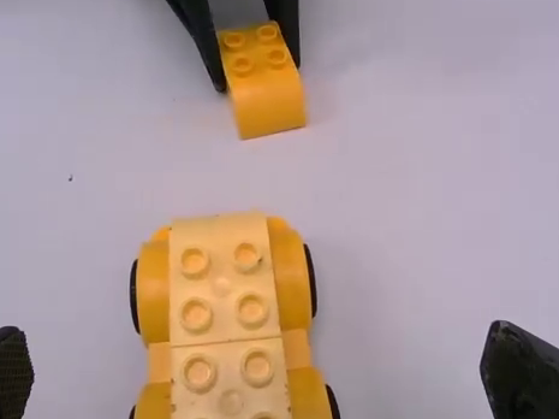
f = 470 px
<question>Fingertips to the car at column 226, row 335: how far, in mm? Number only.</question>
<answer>40</answer>
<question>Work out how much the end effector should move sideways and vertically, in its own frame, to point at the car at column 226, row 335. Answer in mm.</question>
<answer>left by 8, down by 25</answer>
